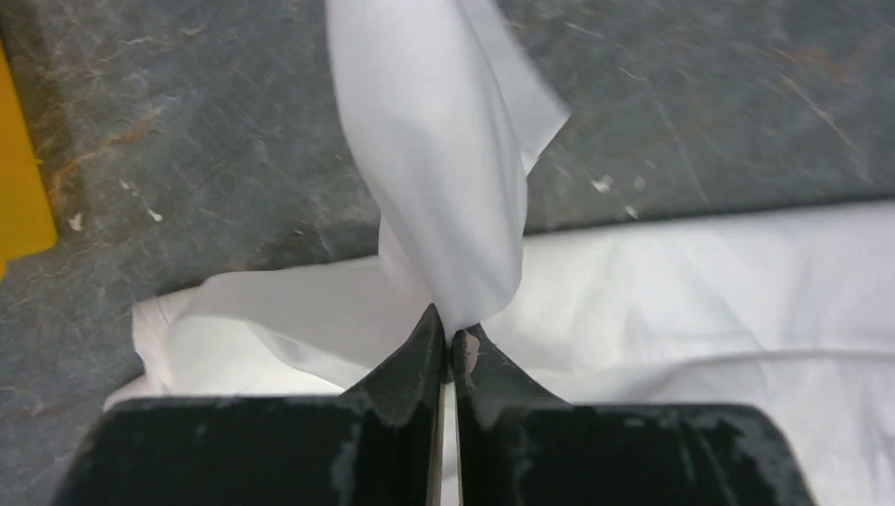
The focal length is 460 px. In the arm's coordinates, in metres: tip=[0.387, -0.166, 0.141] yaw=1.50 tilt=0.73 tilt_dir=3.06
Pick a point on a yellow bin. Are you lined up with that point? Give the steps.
Yellow bin: pixel (26, 218)
Where the gripper would land if lowered vertically: (448, 252)
Gap right in the image ≈ -0.230 m
Gap up in the image ≈ 0.025 m
Image right, in the arm's axes = (cos(yaw), sin(yaw)) = (cos(1.50), sin(1.50)) = (0.071, 0.997)
Image up, in the arm's axes = (-sin(yaw), cos(yaw)) = (-0.997, 0.071)
Move = gap right × image right + gap up × image up = -0.230 × (0.071, 0.997) + 0.025 × (-0.997, 0.071) = (-0.041, -0.228) m
Goal = tip + move = (0.387, -0.166) + (-0.041, -0.228) = (0.346, -0.394) m
Length of the move = √((-0.041)² + (-0.228)²) = 0.232 m
Lined up (within 0.02 m)? 0.232 ≥ 0.02, so no
